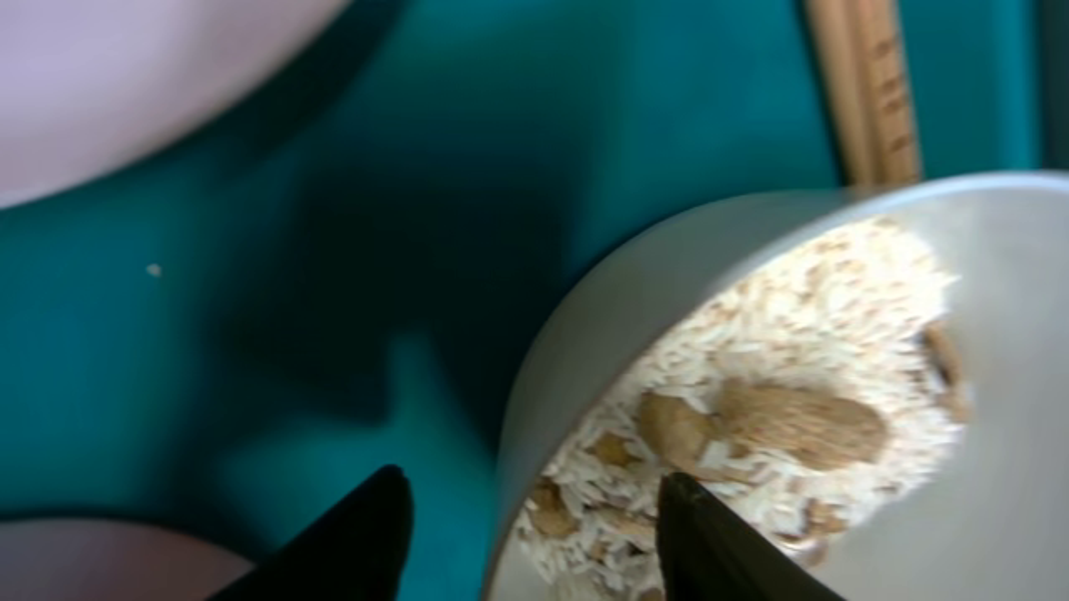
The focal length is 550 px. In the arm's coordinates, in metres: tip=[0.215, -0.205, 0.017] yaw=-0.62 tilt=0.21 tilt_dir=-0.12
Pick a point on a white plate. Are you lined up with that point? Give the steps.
White plate: pixel (124, 69)
Going straight down, the gripper lands at: (513, 429)
Gap right in the image ≈ -0.054 m
Gap up in the image ≈ 0.068 m
Image right, in the arm's axes = (cos(yaw), sin(yaw)) = (cos(-0.62), sin(-0.62)) = (0.814, -0.581)
Image up, in the arm's axes = (-sin(yaw), cos(yaw)) = (0.581, 0.814)
Move = gap right · image right + gap up · image up = -0.054 · (0.814, -0.581) + 0.068 · (0.581, 0.814) = (-0.004, 0.087) m
Target = tip + move = (0.215, -0.205) + (-0.004, 0.087) = (0.211, -0.118) m
Length of the move = √((-0.004)² + 0.087²) = 0.087 m
Lined up (within 0.02 m)? 0.087 ≥ 0.02, so no
